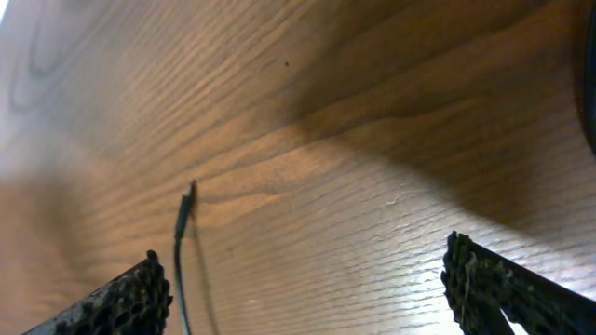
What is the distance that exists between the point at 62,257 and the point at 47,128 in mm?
144

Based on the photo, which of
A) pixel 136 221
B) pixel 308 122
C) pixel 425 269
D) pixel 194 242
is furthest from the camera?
pixel 136 221

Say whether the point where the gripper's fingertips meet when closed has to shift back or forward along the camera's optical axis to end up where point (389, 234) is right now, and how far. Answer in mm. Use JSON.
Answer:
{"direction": "forward", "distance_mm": 44}

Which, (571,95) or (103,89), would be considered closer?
(571,95)

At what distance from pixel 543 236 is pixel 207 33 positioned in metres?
0.197

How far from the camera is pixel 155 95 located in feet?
0.721

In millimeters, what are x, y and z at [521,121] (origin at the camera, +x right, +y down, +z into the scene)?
(82, -16, 109)

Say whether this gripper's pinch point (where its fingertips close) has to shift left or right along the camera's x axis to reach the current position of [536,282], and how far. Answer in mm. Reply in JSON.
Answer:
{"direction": "right", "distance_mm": 54}

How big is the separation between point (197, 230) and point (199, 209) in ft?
0.050

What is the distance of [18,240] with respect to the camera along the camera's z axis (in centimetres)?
41.1

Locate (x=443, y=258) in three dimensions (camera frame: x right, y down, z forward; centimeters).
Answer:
(5.7, 3.6, 11.6)

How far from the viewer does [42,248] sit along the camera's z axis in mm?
368

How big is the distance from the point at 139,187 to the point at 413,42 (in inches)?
8.72

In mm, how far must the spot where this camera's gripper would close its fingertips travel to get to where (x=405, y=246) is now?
64

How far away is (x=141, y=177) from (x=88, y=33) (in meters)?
0.137

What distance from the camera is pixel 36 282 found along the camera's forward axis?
0.390 meters

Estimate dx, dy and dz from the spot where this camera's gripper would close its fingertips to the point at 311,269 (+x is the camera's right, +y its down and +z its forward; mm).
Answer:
(9, 21, 69)

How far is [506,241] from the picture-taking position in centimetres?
11.5

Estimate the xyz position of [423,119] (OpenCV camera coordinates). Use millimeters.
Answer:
(54, -20, 127)

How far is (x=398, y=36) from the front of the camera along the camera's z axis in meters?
0.129

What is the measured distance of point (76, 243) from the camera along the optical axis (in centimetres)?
31.5

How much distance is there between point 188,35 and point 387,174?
0.505 feet

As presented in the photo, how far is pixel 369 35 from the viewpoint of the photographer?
5.32 inches

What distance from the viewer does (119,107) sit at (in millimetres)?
245

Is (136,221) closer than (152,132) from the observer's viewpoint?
No

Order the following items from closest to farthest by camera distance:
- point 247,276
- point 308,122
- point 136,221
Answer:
point 308,122 → point 247,276 → point 136,221

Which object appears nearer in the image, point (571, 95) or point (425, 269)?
point (571, 95)
